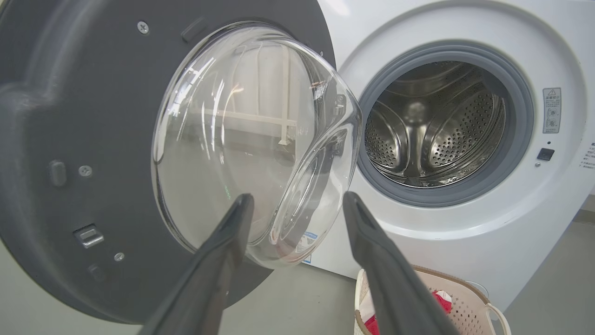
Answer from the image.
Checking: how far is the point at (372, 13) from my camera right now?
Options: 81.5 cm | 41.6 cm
41.6 cm
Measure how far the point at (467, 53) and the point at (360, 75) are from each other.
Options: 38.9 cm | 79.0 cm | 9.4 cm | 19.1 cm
19.1 cm
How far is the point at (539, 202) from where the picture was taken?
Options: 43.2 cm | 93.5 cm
43.2 cm
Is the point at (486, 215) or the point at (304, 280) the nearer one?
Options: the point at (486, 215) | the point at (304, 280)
the point at (486, 215)
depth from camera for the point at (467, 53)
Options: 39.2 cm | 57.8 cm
39.2 cm
